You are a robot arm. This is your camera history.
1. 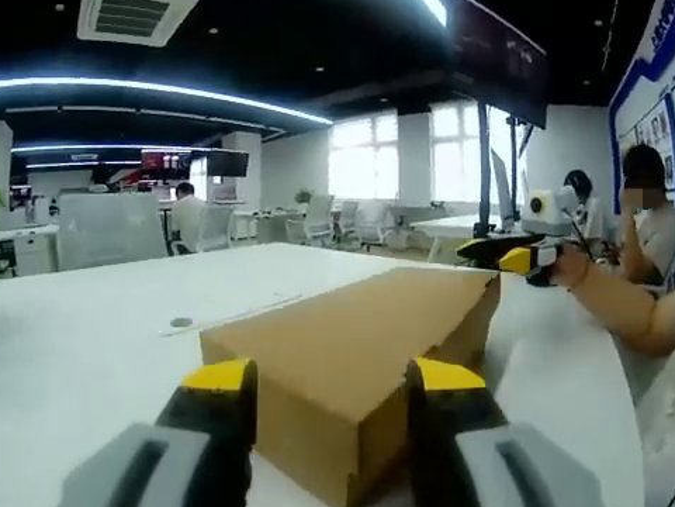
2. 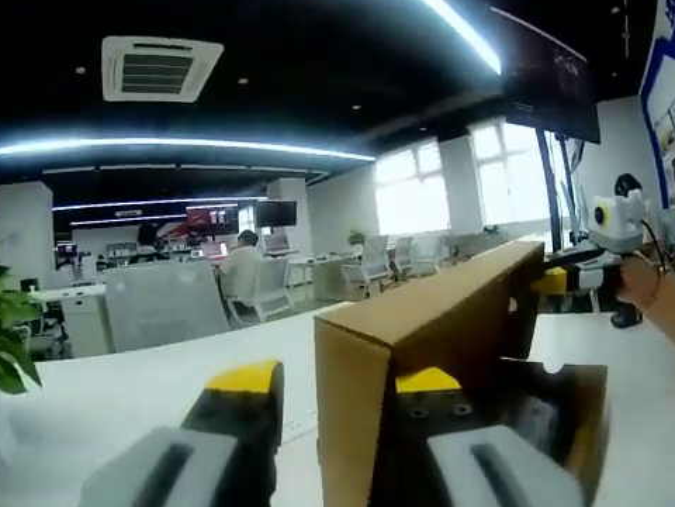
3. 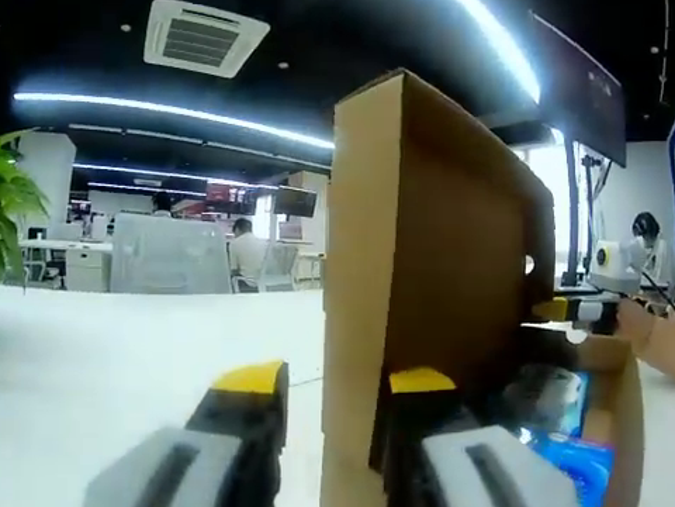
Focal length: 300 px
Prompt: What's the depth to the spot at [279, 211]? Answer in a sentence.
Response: It's roughly 11.5 ft from the lens.

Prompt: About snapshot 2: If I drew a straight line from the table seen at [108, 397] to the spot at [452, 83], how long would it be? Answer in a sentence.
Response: I get 13.2 ft.

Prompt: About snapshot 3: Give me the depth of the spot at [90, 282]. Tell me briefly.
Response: Roughly 6.6 ft.

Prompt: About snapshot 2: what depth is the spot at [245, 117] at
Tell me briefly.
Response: 10.6 ft from the camera.

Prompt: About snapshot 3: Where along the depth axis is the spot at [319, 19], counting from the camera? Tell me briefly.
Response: About 5.9 ft.

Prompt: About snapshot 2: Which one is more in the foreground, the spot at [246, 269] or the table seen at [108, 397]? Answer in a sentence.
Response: The table seen at [108, 397] is closest.

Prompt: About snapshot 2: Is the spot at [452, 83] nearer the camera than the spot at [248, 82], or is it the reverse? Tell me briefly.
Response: Going with the spot at [248, 82].

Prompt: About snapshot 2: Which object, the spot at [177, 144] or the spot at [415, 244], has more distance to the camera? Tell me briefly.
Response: The spot at [415, 244].

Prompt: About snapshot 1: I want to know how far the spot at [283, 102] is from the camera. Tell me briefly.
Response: 14.6 ft.

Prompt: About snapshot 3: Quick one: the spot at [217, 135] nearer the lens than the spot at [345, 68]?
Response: no

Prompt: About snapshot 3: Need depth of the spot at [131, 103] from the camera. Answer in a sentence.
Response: It's roughly 8.4 ft from the lens.

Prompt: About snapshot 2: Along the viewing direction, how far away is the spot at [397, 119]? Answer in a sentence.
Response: That's 13.3 ft.

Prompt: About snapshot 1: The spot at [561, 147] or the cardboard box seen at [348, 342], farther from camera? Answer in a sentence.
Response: The spot at [561, 147] sits farther back.

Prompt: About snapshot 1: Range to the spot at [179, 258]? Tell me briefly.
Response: 2.9 ft from the camera.

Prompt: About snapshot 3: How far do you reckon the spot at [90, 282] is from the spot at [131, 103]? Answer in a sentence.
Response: It comes to 7.1 ft.

